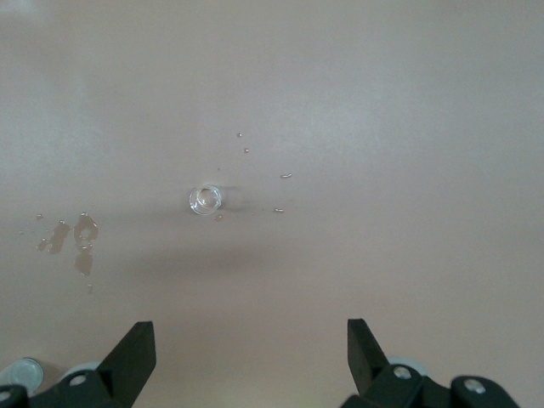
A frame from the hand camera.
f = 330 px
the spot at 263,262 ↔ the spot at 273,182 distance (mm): 158
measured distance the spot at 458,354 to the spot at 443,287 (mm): 151
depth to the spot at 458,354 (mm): 671
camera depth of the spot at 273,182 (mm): 624
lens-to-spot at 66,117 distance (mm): 606
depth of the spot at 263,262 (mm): 645
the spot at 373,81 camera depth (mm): 598
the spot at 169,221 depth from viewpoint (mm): 634
